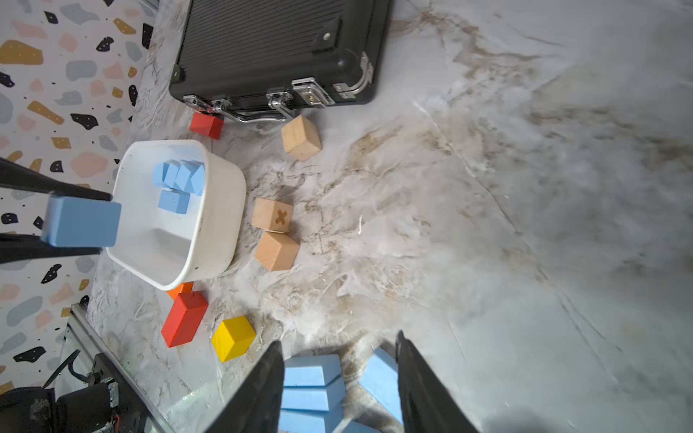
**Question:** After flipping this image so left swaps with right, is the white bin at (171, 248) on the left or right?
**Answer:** right

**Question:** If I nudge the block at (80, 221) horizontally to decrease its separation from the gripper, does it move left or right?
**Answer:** right

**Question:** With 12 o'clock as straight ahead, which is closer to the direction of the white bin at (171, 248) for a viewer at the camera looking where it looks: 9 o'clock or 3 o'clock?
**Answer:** 9 o'clock

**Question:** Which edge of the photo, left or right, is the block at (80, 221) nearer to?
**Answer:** left

